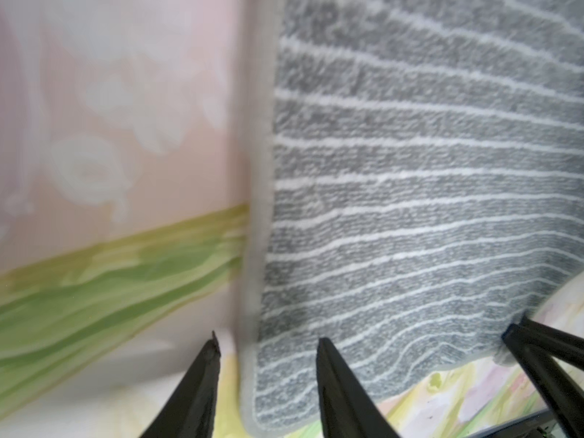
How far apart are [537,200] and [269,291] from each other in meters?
0.155

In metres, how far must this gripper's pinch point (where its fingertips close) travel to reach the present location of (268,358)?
0.016

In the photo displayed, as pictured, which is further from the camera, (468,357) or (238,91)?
(468,357)

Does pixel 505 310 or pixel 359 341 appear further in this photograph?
pixel 505 310

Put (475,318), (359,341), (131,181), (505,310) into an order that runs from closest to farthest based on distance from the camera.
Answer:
(131,181) → (359,341) → (475,318) → (505,310)

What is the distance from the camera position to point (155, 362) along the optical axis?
0.088m

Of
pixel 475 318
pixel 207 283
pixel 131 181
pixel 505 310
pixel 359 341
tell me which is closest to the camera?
pixel 131 181

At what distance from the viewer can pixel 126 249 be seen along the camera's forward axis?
0.070 m

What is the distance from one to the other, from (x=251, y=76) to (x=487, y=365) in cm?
29.2

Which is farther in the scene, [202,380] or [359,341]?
[359,341]

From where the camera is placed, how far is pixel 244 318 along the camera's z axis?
3.85 inches

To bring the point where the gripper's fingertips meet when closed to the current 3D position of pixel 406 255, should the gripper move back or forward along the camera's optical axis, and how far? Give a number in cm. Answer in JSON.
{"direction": "forward", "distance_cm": 1.8}

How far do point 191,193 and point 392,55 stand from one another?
0.235ft

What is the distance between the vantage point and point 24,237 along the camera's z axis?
5.8 centimetres

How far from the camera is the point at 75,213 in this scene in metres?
0.061

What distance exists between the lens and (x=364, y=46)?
0.231 feet

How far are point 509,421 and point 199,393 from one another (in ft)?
1.433

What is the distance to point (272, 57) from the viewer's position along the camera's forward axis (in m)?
0.068

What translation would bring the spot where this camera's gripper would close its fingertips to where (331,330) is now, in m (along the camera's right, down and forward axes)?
(0.027, 0.000, 0.023)

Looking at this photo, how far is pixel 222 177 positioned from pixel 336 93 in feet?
0.136

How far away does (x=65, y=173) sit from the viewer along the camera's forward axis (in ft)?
0.190

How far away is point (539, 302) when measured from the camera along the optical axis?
0.215 meters

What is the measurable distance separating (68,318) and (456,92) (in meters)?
0.145

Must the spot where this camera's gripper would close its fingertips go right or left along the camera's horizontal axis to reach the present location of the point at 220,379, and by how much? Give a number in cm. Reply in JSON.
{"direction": "left", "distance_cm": 2.2}

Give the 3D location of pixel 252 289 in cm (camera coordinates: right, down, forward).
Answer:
(-1.6, 2.5, 9.4)

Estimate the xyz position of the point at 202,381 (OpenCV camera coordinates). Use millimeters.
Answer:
(-27, 45, 71)

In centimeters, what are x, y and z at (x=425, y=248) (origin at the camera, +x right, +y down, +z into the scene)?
(5.9, 1.2, 11.7)
